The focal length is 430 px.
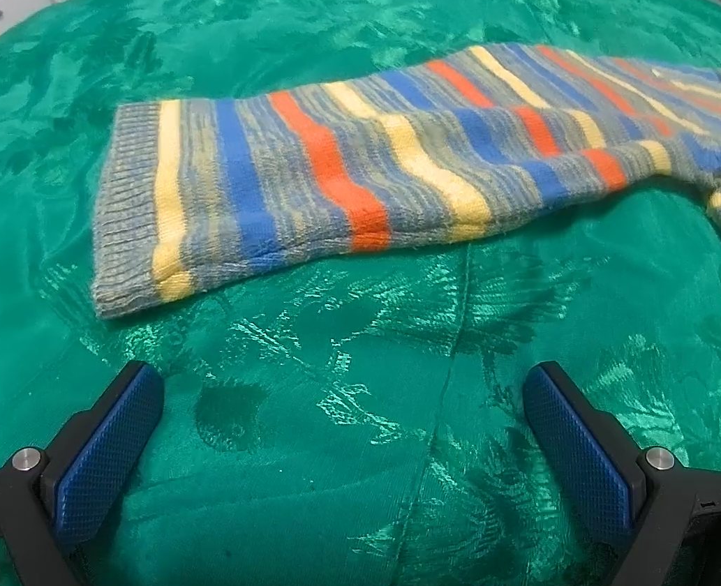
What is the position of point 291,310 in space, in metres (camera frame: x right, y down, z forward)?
(-0.016, 0.004, 0.102)

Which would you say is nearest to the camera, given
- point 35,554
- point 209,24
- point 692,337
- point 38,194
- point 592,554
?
point 35,554

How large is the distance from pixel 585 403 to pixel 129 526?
9.3 cm

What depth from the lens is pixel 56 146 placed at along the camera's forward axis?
15.4 centimetres

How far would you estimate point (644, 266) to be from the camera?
0.11m

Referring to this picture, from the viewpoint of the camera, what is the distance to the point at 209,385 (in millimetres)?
90

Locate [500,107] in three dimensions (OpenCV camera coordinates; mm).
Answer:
(55, -70, 149)

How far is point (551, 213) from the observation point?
117 millimetres

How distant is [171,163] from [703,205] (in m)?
0.20

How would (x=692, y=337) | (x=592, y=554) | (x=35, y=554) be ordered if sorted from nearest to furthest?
(x=35, y=554), (x=592, y=554), (x=692, y=337)

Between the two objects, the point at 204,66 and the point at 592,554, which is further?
the point at 204,66

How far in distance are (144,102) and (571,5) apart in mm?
373

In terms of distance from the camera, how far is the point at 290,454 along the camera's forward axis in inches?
3.16

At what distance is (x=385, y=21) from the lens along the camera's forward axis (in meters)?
0.23

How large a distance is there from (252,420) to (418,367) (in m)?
0.04

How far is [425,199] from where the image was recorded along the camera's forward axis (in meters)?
0.11

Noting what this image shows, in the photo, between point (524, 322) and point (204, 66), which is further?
point (204, 66)

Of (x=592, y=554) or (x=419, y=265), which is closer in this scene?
(x=592, y=554)

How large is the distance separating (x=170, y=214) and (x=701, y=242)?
0.17m

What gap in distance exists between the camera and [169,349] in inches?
3.79

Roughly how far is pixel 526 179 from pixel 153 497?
0.405 feet

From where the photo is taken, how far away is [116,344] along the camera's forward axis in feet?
0.32

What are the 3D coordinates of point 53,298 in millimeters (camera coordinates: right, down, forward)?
(-89, 4, 103)
